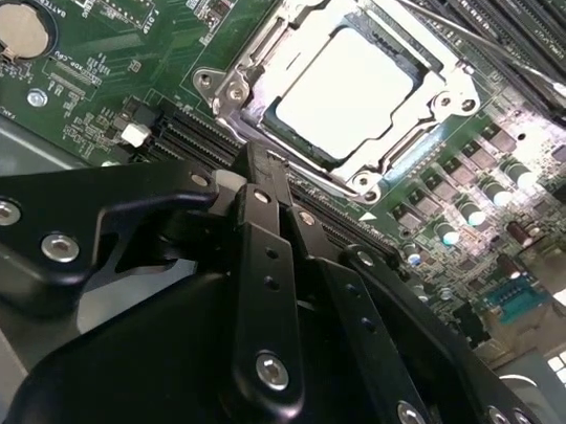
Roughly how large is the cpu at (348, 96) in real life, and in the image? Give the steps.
Real span ≈ 4.5 cm
Opposite edges: (310, 143), (384, 53)
Span in the image = √((384 - 310)² + (143 - 53)²) = 117 px
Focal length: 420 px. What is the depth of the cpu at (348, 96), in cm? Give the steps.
Depth = focal length · real span / span in the image = 420 · 4.5 / 117 = 16.2 cm
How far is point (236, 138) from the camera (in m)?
0.18
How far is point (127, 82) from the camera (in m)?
0.17
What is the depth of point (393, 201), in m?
0.20
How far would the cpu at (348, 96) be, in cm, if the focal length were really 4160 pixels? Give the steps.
Depth = focal length · real span / span in the image = 4160 · 4.5 / 117 = 160.0 cm
